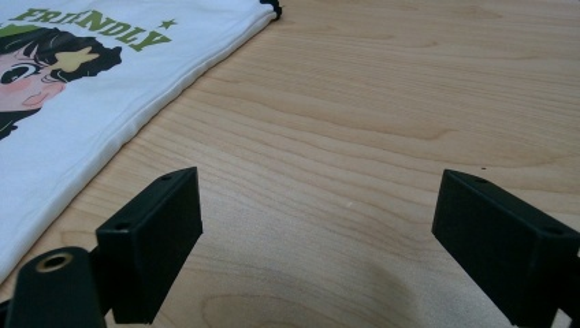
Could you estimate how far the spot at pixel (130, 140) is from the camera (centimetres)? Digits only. 17.0
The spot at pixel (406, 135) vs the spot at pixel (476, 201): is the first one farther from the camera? yep
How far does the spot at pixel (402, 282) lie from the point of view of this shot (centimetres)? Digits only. 11.2
